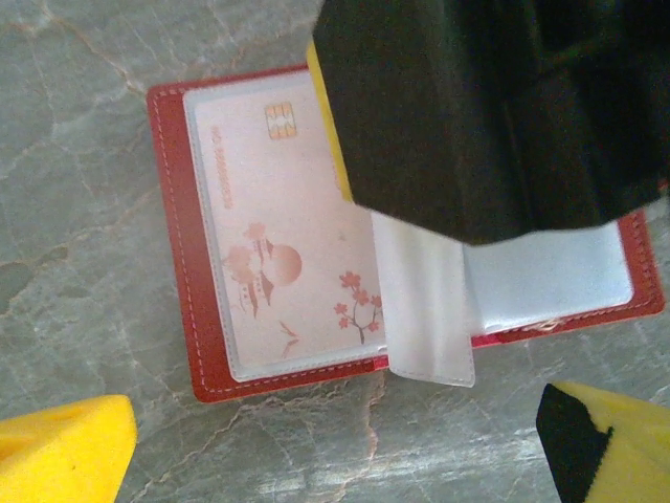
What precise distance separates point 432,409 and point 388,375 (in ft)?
0.062

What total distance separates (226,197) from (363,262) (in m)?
0.048

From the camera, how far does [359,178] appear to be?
0.268 ft

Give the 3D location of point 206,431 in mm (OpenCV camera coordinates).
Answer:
(-40, 59, 135)

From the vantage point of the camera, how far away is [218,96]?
13.2 cm

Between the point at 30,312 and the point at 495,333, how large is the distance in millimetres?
153

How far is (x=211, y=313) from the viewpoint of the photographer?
0.424ft

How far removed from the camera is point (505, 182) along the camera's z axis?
59 mm

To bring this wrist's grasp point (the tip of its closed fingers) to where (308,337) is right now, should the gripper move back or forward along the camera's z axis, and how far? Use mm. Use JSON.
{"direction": "forward", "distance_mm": 33}

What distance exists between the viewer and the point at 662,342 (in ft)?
0.471

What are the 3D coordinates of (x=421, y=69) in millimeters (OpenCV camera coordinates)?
(14, -27, 61)

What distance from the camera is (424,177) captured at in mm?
66

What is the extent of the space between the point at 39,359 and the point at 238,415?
0.221 ft

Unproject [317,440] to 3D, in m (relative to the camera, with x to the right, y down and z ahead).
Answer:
(-0.004, 0.062, 0.136)

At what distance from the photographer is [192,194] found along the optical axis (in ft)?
0.430

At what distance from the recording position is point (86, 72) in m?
0.140

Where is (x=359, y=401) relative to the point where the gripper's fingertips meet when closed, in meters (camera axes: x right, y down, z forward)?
(0.009, 0.015, 0.044)

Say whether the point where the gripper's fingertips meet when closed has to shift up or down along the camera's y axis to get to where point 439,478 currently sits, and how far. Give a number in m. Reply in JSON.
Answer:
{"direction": "down", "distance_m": 0.041}

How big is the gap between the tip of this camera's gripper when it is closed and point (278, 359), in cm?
3.7

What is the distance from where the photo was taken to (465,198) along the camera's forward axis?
0.198ft

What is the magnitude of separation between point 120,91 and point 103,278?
0.064 meters

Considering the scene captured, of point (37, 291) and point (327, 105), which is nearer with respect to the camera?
point (327, 105)

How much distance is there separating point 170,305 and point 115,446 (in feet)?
0.181

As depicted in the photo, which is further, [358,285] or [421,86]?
[358,285]

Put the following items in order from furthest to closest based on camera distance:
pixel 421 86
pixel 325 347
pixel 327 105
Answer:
pixel 325 347
pixel 327 105
pixel 421 86

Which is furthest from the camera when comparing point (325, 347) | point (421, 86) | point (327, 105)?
point (325, 347)
